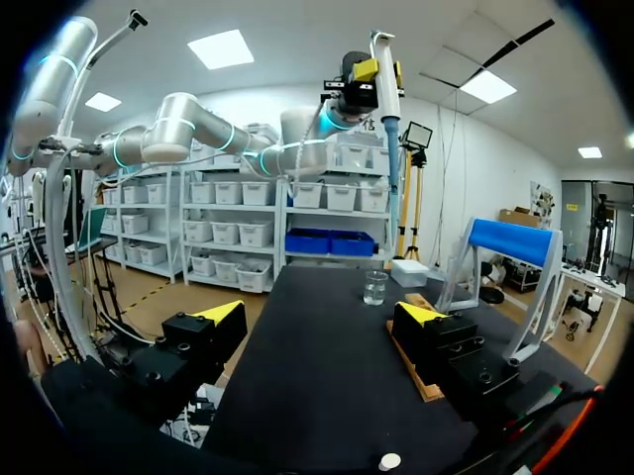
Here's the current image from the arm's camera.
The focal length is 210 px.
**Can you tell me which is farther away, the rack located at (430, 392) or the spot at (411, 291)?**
The spot at (411, 291).

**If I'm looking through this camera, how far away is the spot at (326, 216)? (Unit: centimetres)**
Approximately 250.5 centimetres.

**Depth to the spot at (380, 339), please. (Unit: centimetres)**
Approximately 38.8 centimetres.

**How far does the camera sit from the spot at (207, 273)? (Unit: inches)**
Approximately 83.3 inches.

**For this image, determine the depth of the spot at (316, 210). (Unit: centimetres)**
Approximately 194.7 centimetres.

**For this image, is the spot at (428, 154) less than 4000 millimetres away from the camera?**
Yes.

